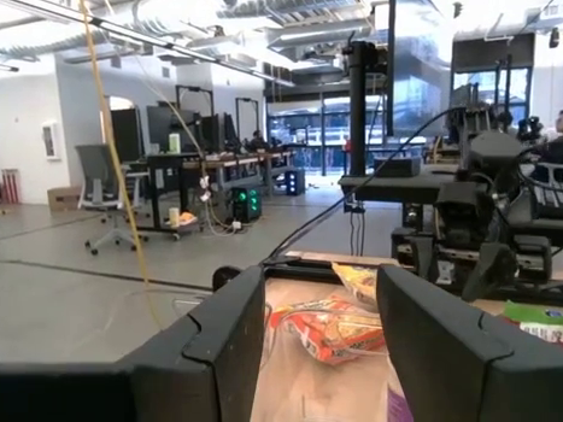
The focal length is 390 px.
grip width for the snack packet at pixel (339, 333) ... 109 mm.
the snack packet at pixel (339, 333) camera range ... 465 mm.
